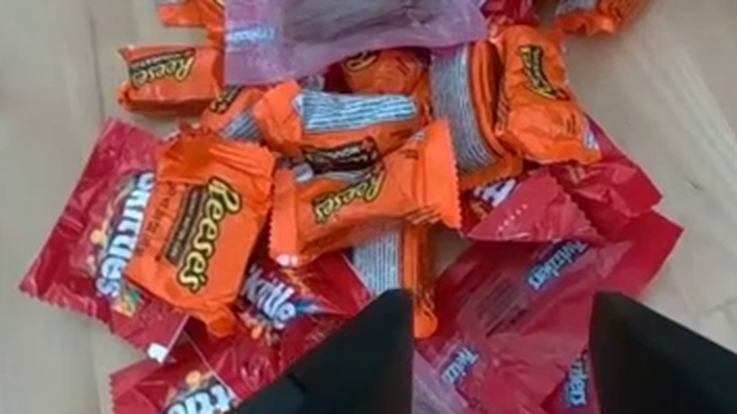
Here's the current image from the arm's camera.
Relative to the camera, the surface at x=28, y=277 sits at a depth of 29.4cm.
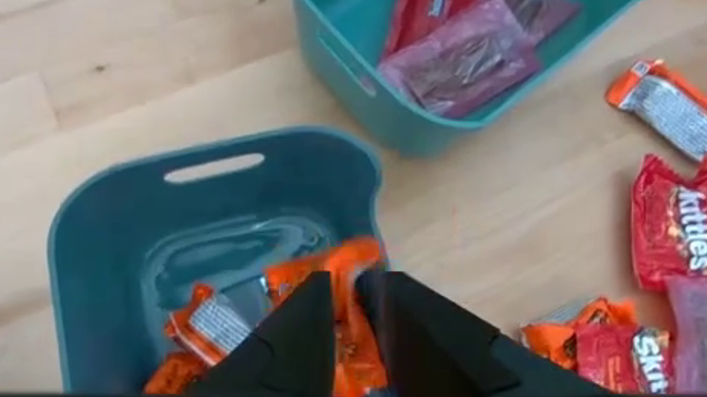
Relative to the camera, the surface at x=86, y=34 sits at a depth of 30.3cm.
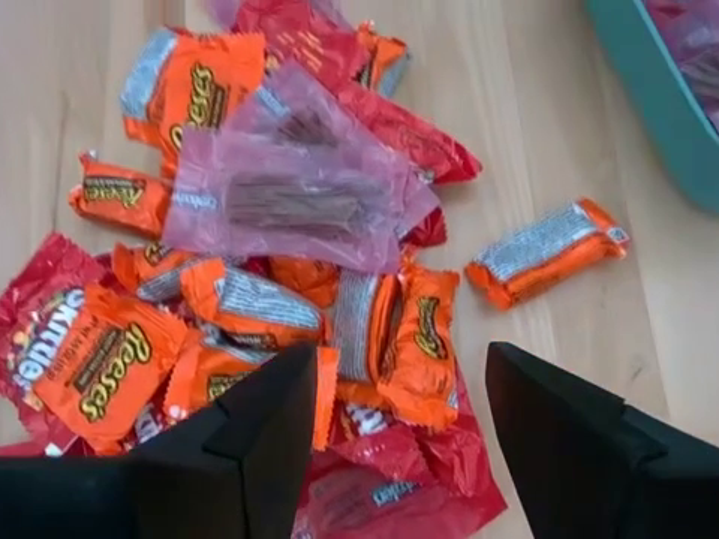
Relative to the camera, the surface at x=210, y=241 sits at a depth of 22.7cm.
